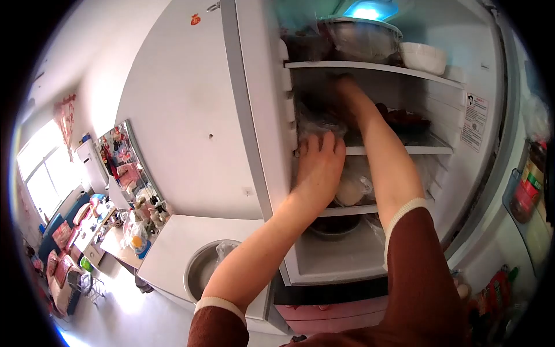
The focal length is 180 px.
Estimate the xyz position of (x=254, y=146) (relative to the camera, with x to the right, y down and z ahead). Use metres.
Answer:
(-0.045, -0.048, 0.239)

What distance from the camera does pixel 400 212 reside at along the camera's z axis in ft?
0.717

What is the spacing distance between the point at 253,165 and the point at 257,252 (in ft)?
0.417

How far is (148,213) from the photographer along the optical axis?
1084 mm

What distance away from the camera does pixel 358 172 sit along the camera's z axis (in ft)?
1.282

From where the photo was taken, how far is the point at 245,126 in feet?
0.728

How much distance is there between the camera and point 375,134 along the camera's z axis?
0.285 m

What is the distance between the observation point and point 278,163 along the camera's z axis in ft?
0.828

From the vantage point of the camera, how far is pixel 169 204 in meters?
1.035

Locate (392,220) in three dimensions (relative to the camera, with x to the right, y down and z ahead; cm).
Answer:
(15.6, 5.7, 22.6)

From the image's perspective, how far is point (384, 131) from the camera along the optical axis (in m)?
0.273

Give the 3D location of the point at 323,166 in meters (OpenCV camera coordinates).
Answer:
(0.058, -0.023, 0.281)

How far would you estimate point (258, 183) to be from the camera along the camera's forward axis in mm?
275
